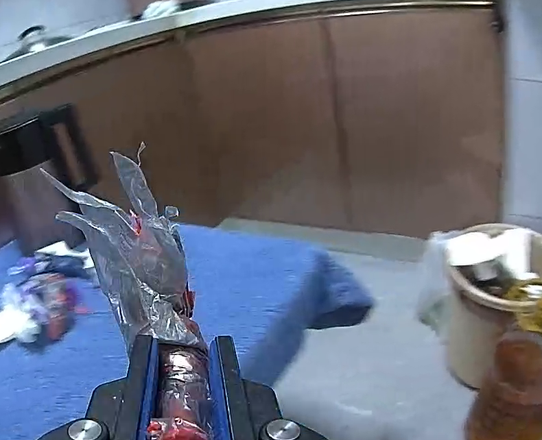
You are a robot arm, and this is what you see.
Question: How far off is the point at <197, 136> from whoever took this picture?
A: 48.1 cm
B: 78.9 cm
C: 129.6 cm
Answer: C: 129.6 cm

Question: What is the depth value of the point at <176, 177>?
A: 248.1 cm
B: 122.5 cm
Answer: B: 122.5 cm

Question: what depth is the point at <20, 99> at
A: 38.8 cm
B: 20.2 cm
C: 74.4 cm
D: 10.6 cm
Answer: C: 74.4 cm

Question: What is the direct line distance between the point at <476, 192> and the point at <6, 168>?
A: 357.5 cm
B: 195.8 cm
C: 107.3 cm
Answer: C: 107.3 cm

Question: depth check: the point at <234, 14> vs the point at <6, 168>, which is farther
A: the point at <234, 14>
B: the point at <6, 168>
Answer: A: the point at <234, 14>

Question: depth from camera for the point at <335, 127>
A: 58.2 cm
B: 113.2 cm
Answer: B: 113.2 cm

